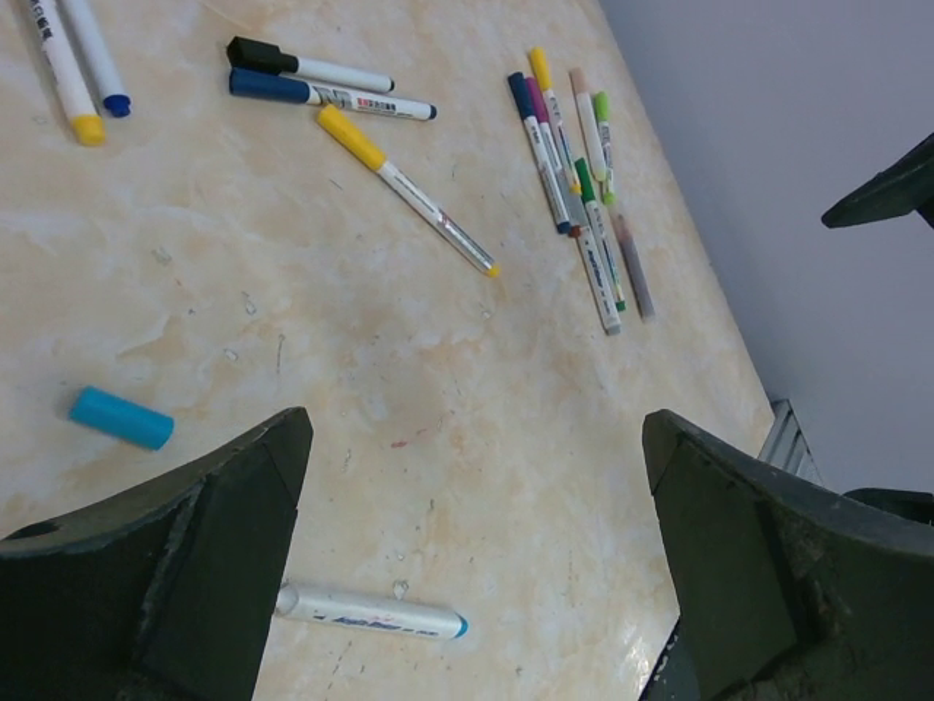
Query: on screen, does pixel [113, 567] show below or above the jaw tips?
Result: In the image, pixel [113, 567] is below the jaw tips.
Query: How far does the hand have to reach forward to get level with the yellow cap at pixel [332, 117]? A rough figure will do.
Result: Along the tool axis, the yellow cap at pixel [332, 117] sits beyond the tool tip by 21 cm.
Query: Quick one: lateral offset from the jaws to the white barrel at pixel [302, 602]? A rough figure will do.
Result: The TCP must translate sideways to align with the white barrel at pixel [302, 602], by 7 cm to the left.
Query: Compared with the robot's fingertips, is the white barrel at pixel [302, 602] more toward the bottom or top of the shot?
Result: The white barrel at pixel [302, 602] is nearer the bottom of the shot than the robot's fingertips.
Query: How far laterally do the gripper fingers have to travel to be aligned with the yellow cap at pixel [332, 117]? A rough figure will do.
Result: The off-center distance of the yellow cap at pixel [332, 117] from the gripper centerline is 8 cm to the left.
